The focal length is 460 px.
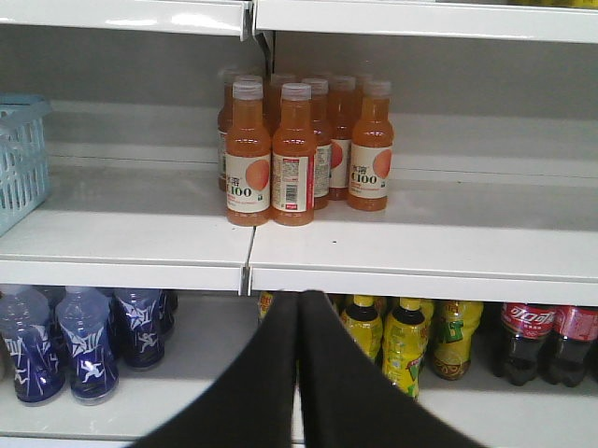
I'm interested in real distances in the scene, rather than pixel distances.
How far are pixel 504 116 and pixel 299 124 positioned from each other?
42.3 cm

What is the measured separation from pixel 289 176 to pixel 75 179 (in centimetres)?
40.4

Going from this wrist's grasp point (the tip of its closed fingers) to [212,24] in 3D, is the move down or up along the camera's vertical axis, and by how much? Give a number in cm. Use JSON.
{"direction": "up", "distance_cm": 21.1}

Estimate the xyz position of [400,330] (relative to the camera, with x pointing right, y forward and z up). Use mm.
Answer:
(154, 682, -178)

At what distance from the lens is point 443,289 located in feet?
1.886

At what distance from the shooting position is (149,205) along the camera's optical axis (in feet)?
2.352

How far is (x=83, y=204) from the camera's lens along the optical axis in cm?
70.9

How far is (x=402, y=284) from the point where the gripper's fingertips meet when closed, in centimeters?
47.6

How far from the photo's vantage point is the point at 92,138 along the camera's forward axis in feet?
2.813

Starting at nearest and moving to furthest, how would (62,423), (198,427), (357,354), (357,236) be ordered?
(198,427) → (357,354) → (357,236) → (62,423)

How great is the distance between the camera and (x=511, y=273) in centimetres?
57.6

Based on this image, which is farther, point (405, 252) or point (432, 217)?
point (432, 217)

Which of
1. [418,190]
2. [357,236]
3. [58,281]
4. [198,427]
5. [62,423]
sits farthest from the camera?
[418,190]

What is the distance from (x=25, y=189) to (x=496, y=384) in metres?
0.808

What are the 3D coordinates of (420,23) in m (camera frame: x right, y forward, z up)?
(0.121, 0.448, 0.180)

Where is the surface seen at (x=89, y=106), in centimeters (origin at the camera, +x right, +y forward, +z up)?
(-37.0, 83.6, 18.6)

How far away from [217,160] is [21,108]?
1.090 feet

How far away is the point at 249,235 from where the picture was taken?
25.24 inches

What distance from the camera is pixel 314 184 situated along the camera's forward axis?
0.673 m

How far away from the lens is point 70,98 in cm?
83.1

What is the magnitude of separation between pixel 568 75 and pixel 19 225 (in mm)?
897

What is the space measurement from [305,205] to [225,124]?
0.634 ft

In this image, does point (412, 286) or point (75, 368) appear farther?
point (75, 368)

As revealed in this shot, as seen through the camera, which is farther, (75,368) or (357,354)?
(75,368)

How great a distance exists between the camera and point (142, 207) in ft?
2.337

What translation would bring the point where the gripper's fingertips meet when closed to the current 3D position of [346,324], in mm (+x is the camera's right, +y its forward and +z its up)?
(75, 571, -141)

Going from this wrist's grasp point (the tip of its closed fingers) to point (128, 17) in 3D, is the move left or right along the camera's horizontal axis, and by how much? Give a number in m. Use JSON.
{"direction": "left", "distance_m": 0.162}
